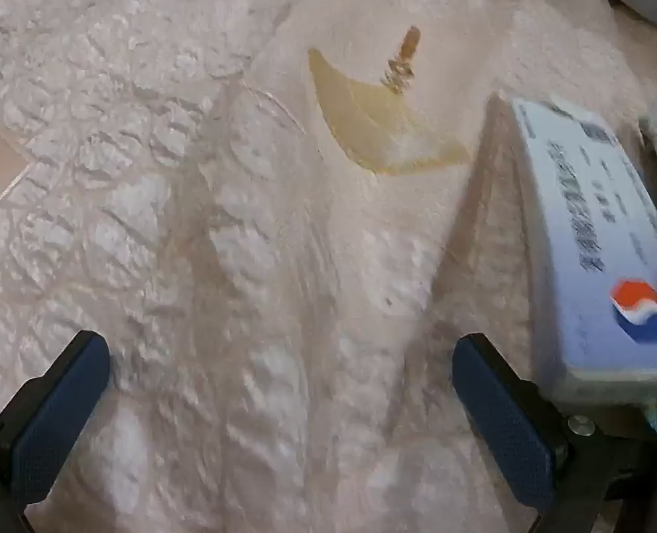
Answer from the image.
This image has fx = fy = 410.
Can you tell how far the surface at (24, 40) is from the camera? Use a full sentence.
The z-distance from the camera to the surface at (24, 40) is 14.7 cm.

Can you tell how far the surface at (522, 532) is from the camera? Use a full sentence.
The z-distance from the camera to the surface at (522, 532) is 7.9 cm.

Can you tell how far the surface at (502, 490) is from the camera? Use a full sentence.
The z-distance from the camera to the surface at (502, 490) is 8.4 cm.

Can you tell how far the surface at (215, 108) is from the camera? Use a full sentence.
The z-distance from the camera to the surface at (215, 108) is 12.1 cm.

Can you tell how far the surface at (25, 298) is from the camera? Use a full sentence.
The z-distance from the camera to the surface at (25, 298) is 9.2 cm.

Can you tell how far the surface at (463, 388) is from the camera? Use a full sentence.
The z-distance from the camera to the surface at (463, 388) is 9.4 cm.

